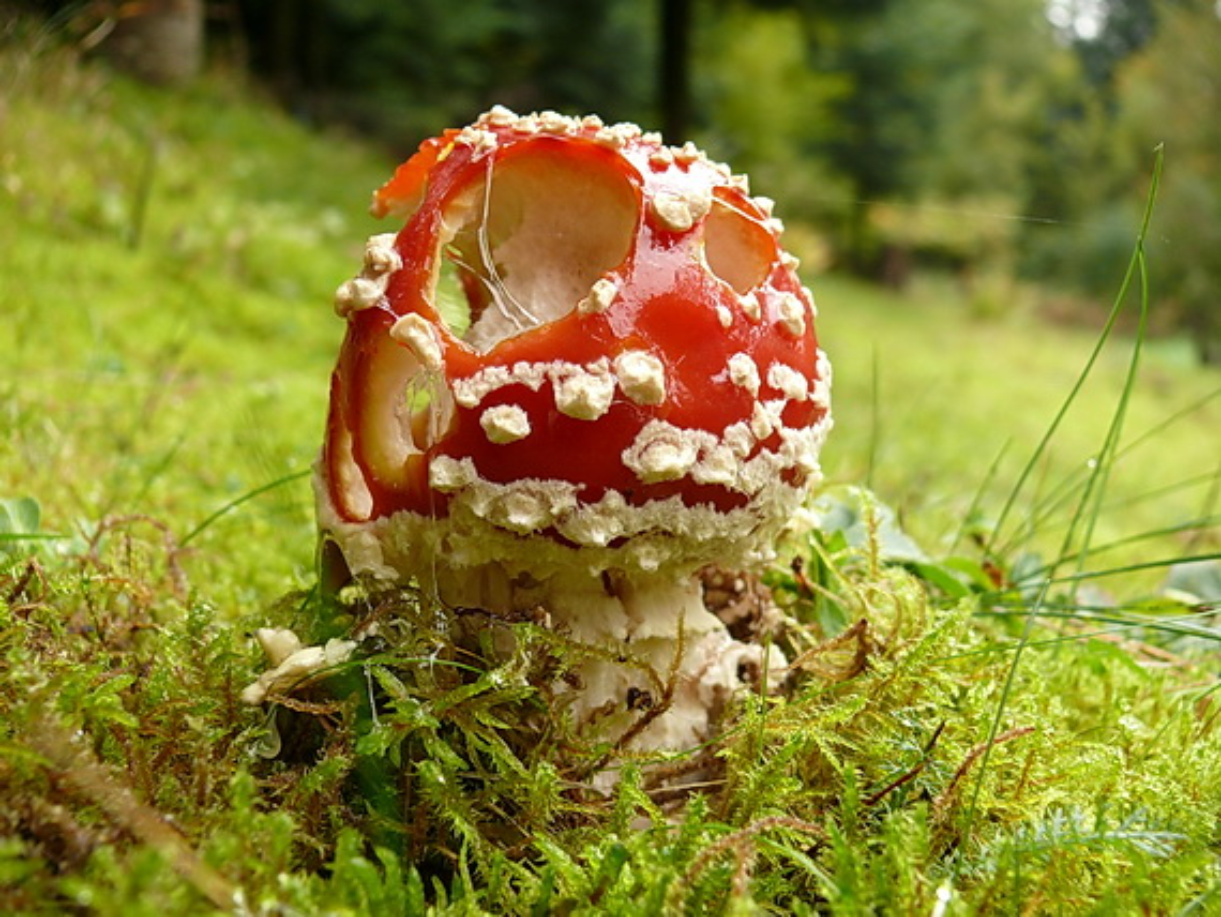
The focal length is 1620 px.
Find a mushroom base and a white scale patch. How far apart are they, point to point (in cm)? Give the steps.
Mushroom base: pixel (626, 650), depth ≈ 21.2 cm
White scale patch: pixel (369, 277), depth ≈ 20.1 cm
Difference in the image plane ≈ 5.7 cm
Depth difference = 21.2 - 20.1 = 1.1 cm
Distance = √(difference in the image plane² + depth difference²) = √(5.7² + 1.1²) = 5.8 cm
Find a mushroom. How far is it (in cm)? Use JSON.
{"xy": [579, 403], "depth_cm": 18.8}
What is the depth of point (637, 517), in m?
0.20
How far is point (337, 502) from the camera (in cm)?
20.5
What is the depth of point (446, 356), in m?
0.19
